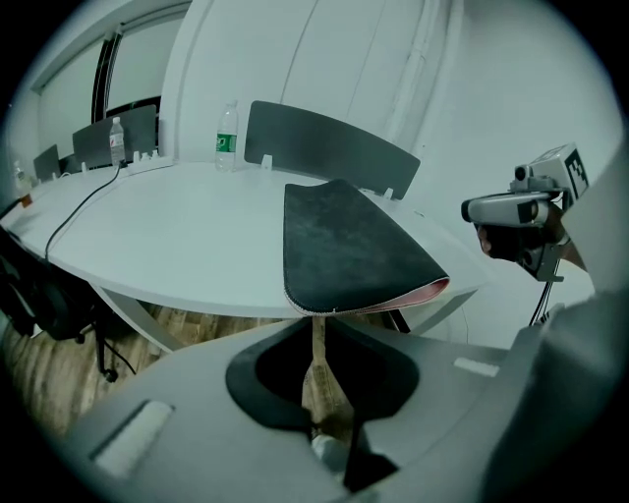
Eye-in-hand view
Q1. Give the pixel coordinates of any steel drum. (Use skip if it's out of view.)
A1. skip

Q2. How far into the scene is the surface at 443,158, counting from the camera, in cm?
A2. About 63.0 cm from the camera.

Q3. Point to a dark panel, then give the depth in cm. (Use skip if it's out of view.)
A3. 330,142, 51.4 cm

